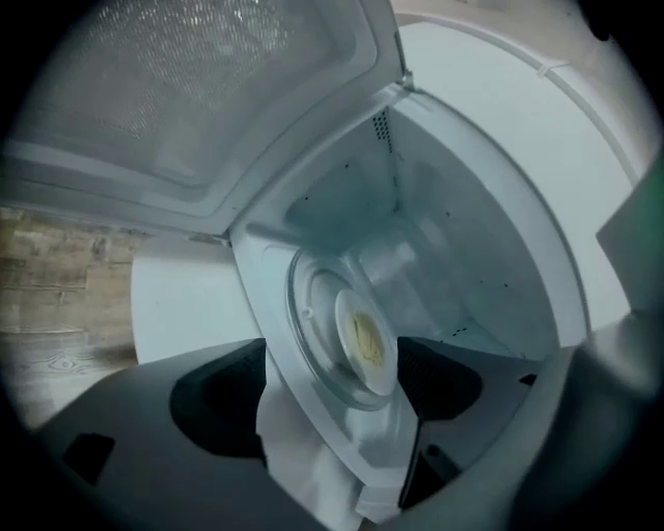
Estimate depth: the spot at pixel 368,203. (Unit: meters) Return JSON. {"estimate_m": 0.229}
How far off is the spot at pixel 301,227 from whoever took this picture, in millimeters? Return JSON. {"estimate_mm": 202}
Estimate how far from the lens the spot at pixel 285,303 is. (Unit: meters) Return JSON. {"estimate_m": 0.139}
